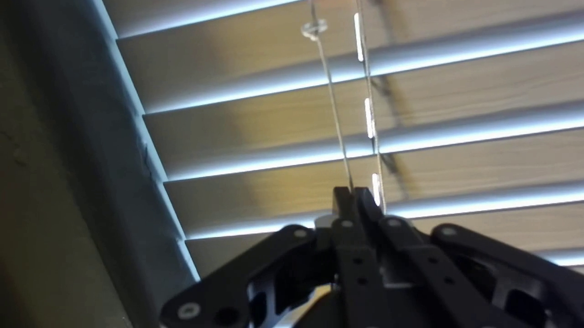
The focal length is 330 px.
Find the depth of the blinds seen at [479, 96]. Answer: Maybe 18.5 centimetres.
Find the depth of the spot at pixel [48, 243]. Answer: Maybe 19.3 centimetres.
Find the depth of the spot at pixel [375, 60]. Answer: Maybe 18.6 centimetres.
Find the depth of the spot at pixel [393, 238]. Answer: Maybe 11.7 centimetres.
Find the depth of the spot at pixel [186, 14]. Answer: Maybe 19.4 centimetres.
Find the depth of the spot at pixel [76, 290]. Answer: Maybe 20.4 centimetres.
